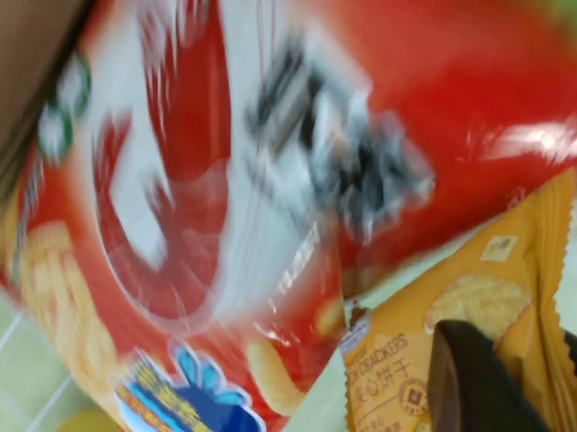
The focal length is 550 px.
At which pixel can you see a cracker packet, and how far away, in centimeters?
[451,308], 11.4 centimeters

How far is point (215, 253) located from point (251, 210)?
2.0 cm

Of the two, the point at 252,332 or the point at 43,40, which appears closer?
the point at 252,332

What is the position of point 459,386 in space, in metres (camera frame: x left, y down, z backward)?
(-0.027, 0.027, -0.086)

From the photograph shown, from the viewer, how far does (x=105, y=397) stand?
0.683 feet

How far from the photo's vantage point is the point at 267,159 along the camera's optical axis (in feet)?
0.52

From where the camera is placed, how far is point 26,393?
29.3 cm

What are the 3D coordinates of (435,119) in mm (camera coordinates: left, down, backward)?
(-38, -25, -144)

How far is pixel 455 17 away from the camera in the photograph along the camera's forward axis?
142 mm

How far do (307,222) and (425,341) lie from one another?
0.05 meters

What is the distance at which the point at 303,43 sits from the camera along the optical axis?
0.15m

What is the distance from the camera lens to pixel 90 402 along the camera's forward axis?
0.28m

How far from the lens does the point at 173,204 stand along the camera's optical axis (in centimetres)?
18.1

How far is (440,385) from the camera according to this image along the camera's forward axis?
4.11 inches

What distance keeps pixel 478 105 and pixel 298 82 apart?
47 mm

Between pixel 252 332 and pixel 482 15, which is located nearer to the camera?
pixel 482 15

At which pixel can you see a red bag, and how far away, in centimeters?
[223, 180], 16.9 centimeters

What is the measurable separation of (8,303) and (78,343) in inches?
4.10

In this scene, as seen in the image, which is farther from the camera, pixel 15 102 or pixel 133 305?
pixel 15 102
